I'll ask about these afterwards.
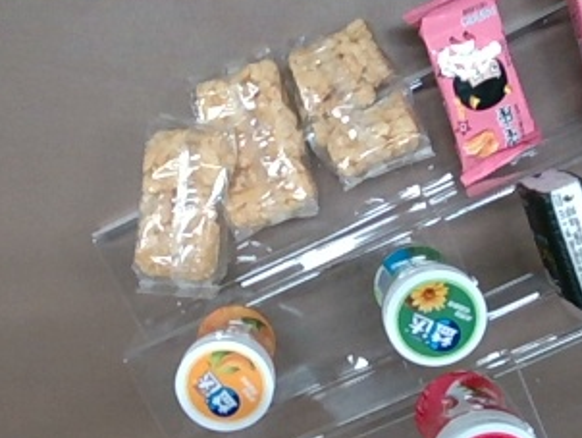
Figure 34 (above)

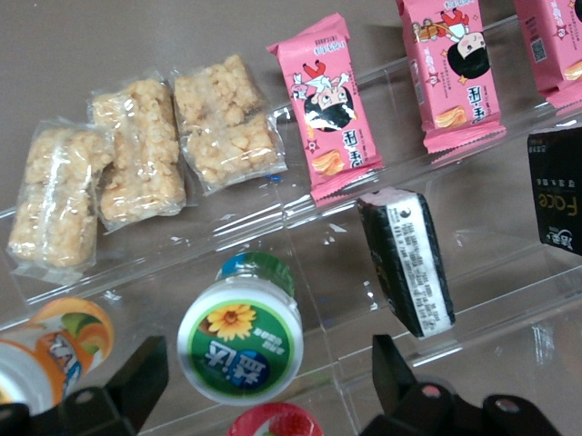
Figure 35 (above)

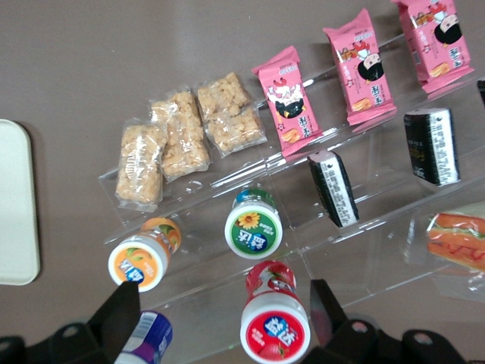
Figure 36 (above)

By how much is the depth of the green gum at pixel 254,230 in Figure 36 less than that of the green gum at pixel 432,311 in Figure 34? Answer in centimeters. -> 12.3
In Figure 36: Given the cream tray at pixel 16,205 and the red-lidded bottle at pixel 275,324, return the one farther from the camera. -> cream tray
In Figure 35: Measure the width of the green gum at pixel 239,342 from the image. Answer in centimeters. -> 5.4
